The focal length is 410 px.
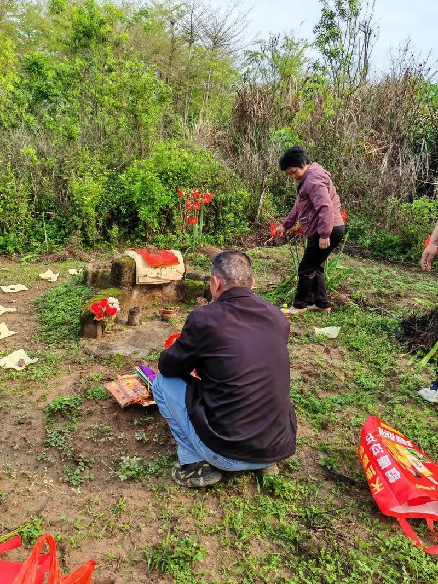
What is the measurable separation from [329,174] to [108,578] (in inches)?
151

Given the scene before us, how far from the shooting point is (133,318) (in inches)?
168

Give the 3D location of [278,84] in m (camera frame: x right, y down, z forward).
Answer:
(1.50, -5.20, 10.20)

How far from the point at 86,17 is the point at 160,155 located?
576 cm

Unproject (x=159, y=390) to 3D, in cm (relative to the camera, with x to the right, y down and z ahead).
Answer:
(-34, 56, 232)

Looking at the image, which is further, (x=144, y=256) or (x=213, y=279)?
(x=144, y=256)

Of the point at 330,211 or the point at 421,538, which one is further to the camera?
the point at 330,211

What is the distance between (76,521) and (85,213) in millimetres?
5617

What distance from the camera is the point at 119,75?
8.56 m

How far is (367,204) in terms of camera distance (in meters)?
8.02

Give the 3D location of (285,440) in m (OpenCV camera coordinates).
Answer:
(0.35, 0.78, 2.14)

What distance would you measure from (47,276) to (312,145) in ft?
19.2

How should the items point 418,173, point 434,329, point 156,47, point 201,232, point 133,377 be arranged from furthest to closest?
point 156,47, point 418,173, point 201,232, point 434,329, point 133,377

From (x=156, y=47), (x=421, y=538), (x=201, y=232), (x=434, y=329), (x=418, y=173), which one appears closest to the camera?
(x=421, y=538)

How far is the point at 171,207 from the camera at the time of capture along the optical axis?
23.2 ft

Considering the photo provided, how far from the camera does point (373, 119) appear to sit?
29.2 feet

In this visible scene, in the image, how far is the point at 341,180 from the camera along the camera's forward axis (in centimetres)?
839

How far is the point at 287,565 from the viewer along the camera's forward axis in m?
1.82

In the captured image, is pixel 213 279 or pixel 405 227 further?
pixel 405 227

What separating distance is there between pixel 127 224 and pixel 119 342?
3949 mm

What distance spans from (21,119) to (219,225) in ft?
16.8

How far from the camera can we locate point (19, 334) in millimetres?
4066

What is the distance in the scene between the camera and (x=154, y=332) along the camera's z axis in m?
4.18
